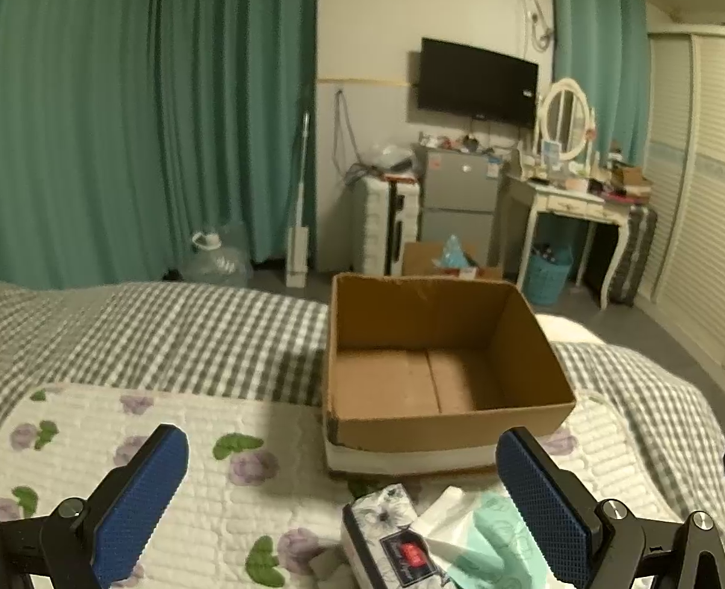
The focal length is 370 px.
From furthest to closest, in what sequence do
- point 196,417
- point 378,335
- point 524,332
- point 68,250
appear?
point 68,250 > point 378,335 > point 524,332 > point 196,417

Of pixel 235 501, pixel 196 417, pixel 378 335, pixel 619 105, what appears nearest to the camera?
pixel 235 501

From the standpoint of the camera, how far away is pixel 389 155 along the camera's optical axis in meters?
1.753

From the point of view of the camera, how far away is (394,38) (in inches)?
67.96

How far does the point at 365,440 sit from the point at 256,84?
6.950 ft

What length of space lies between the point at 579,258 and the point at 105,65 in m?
3.001

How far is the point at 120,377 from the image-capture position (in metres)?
0.377

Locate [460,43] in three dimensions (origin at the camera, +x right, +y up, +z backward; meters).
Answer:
(0.566, 1.421, -1.692)

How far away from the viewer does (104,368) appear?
385mm

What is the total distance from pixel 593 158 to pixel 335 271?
6.188 ft

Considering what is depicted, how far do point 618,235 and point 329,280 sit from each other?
1854 millimetres

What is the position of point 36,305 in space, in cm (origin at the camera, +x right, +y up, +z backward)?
(-63.9, -0.6, -52.2)

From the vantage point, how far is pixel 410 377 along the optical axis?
1.427 ft

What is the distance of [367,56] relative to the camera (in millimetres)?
1778

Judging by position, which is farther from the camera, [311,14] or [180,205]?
[180,205]

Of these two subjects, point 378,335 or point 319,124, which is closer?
point 378,335

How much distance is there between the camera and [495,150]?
203.9 cm

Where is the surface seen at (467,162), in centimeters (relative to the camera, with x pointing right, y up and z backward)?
(52.8, 66.5, -173.2)

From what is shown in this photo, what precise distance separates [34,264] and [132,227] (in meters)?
0.755

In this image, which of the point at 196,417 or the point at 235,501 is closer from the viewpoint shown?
the point at 235,501

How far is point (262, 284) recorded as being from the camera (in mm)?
2138

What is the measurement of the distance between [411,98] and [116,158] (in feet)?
5.174

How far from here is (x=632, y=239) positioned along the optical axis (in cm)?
188.7
